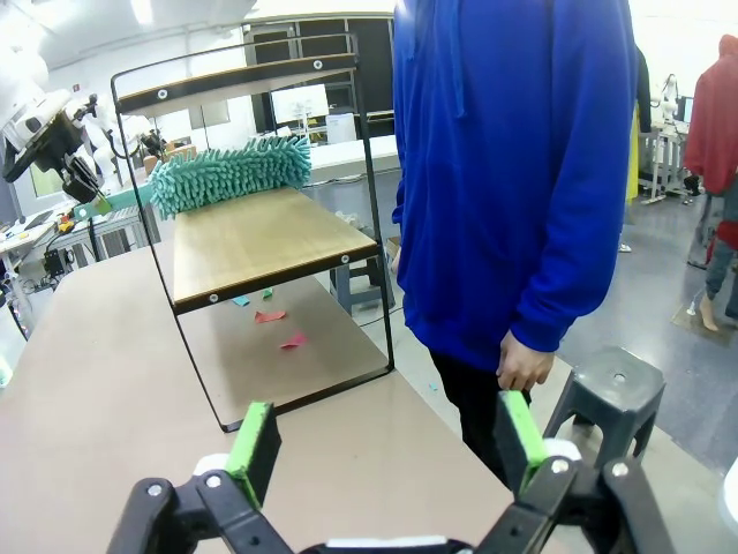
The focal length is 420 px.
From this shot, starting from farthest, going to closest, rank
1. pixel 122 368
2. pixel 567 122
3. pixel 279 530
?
pixel 122 368 → pixel 567 122 → pixel 279 530

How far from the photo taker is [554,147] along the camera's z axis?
1.355 ft

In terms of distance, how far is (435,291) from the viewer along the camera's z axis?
0.596 metres

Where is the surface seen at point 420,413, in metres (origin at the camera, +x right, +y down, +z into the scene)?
(0.052, 0.133, 0.416)

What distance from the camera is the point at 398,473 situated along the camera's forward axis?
34.9 centimetres

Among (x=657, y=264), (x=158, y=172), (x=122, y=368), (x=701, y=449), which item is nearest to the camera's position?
(x=122, y=368)

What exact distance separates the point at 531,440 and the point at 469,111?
1.379 feet

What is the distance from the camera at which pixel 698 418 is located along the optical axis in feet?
3.783

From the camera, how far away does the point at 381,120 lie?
22.945 ft

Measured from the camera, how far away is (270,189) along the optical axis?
68.0 centimetres

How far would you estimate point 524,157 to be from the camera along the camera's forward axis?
1.403 feet

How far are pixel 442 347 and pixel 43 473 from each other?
1.973 feet

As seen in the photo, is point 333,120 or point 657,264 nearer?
point 657,264

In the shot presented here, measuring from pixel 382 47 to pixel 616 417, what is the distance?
7.353m

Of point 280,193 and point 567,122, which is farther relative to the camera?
point 280,193

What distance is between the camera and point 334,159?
197.3 centimetres

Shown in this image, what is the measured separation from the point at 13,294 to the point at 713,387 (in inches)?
139.71

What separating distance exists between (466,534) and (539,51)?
46.8 centimetres

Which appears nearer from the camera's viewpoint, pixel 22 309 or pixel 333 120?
pixel 22 309

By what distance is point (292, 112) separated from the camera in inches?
206.87

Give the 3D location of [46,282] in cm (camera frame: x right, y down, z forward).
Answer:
(-196.1, -2.6, 196.4)

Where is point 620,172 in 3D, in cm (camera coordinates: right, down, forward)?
(26.7, -12.1, 37.4)

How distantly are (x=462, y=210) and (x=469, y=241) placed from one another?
0.042 m
